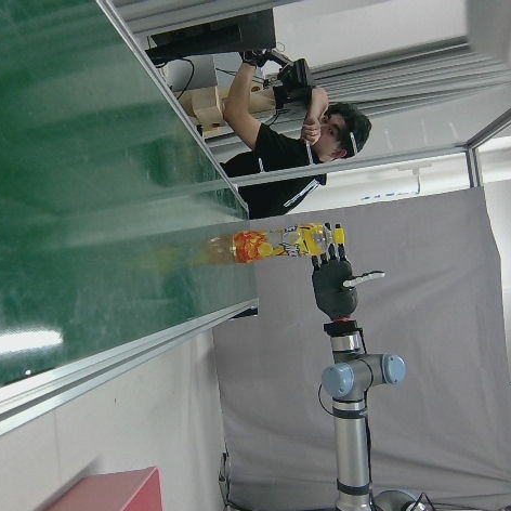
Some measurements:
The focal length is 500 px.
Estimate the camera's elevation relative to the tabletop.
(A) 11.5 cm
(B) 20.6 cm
(A) 11.5 cm

